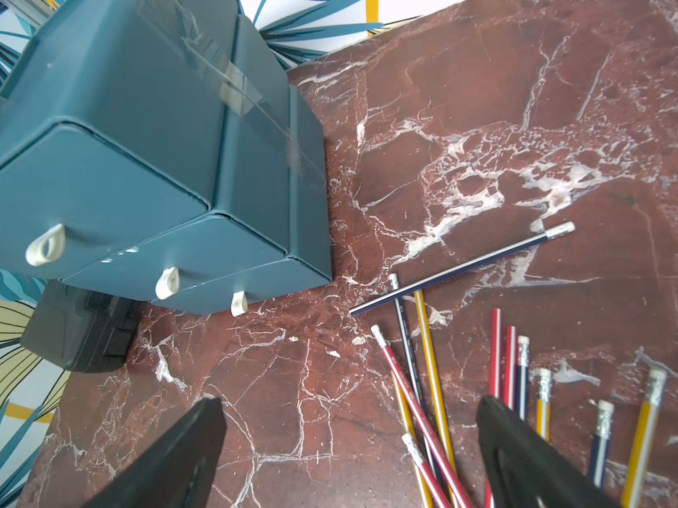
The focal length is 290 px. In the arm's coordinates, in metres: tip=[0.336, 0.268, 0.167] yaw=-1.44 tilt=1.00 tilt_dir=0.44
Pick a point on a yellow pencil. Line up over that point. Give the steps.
Yellow pencil: pixel (418, 293)
Where the gripper would land: (434, 409)
Error right in the picture ≈ -0.002 m
Error up in the picture ≈ 0.085 m
Picture right, in the arm's axes = (cos(yaw), sin(yaw)) = (cos(-1.44), sin(-1.44)) = (0.130, -0.991)
Picture up, in the arm's axes = (-sin(yaw), cos(yaw)) = (0.991, 0.130)
Move = error right · picture right + error up · picture up = -0.002 · (0.130, -0.991) + 0.085 · (0.991, 0.130) = (0.084, 0.013) m
Goal = tip + move = (0.336, 0.268) + (0.084, 0.013) = (0.420, 0.281) m
Length of the move = √(0.084² + 0.013²) = 0.085 m
Lined up to begin with (within 0.02 m)? 0.085 ≥ 0.02, so no
